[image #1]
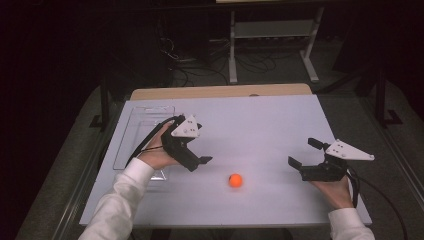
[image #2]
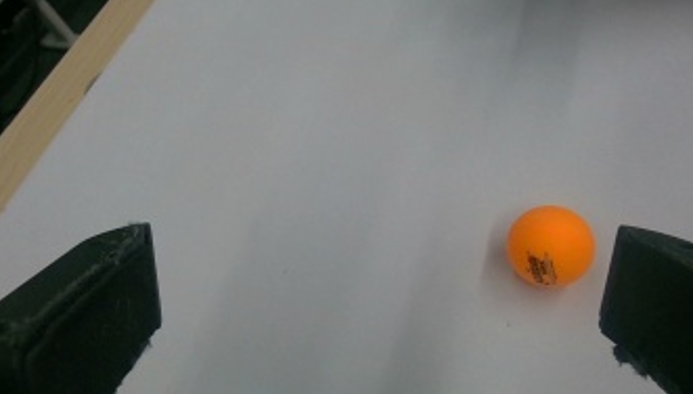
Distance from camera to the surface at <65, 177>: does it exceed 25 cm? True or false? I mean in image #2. true
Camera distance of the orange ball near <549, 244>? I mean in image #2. around 21.1 cm
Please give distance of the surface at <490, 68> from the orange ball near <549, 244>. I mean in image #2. around 16.0 cm
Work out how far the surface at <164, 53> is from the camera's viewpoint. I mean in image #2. around 41.3 cm
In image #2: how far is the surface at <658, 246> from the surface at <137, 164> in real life around 34.6 cm
